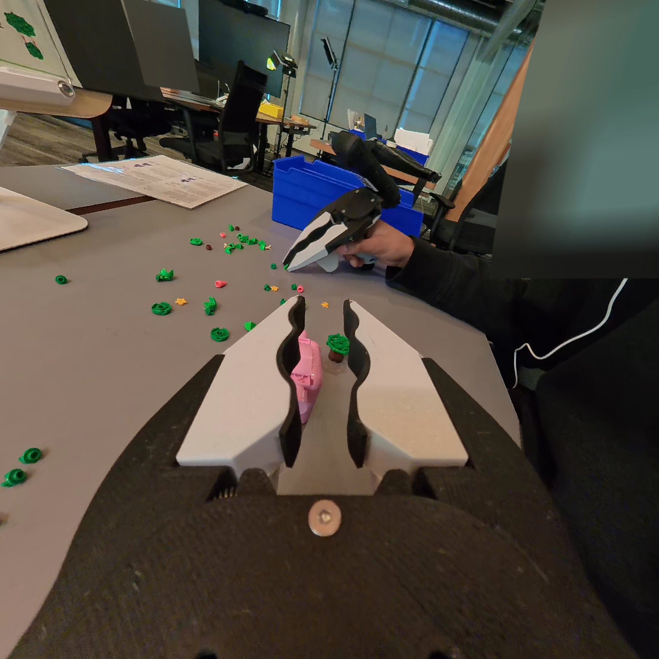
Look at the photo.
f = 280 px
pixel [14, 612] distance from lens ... 111mm
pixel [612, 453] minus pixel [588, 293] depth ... -112mm
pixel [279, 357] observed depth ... 94mm
